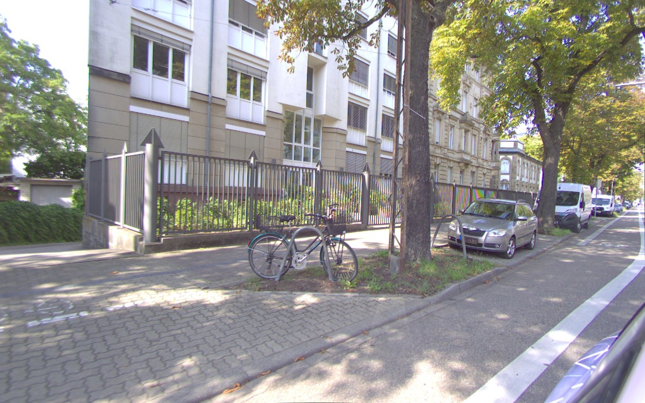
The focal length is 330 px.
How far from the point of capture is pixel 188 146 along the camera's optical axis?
43.7ft

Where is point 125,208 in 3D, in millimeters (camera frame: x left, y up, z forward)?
(4647, -260, 8054)

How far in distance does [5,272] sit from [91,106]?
7.64 meters

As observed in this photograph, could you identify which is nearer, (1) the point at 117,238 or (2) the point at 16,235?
(1) the point at 117,238

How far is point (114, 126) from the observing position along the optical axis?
37.4 ft

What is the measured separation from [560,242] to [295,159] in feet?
49.2

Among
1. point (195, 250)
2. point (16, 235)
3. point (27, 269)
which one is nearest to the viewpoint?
point (27, 269)

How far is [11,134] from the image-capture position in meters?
25.3

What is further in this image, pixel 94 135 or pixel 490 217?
pixel 94 135

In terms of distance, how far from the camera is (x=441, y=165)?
29689mm

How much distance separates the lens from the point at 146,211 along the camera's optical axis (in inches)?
265

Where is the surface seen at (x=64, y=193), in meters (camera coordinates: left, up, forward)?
(17.08, 0.24, 22.42)

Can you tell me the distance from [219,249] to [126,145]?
3.58m

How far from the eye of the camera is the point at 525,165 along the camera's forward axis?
5217 cm

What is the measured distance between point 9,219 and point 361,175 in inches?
528

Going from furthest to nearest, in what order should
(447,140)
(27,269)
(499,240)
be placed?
1. (447,140)
2. (499,240)
3. (27,269)

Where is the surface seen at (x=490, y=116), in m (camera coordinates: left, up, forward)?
(-8.88, 4.03, 17.19)

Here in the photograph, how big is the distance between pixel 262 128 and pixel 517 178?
44.9 meters

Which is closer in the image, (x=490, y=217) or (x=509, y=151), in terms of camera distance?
(x=490, y=217)

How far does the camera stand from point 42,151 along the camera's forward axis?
2447cm

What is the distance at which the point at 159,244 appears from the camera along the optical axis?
22.4 feet

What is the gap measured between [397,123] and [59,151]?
27664 mm

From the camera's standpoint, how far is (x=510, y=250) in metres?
8.72
